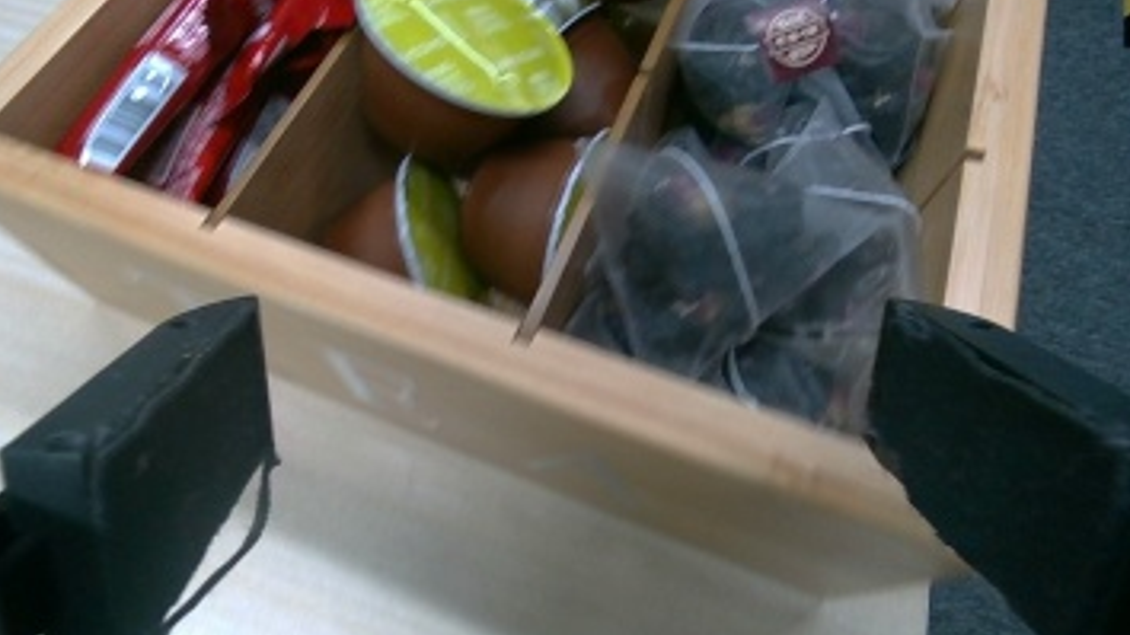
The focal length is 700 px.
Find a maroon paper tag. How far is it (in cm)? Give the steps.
Position in the image: (793, 27)
Edge pixels: (763, 51), (831, 24)
Apparent size = √((831 − 763)² + (51 − 24)²) = 73 px
True size ≈ 1.9 cm
Depth = focal length × true size / apparent size = 700 × 1.9 / 73 = 18.2 cm
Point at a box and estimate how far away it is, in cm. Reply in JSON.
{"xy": [716, 470], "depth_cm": 11.6}
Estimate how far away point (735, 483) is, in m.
0.119
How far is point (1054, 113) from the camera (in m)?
0.919
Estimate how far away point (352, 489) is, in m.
0.190
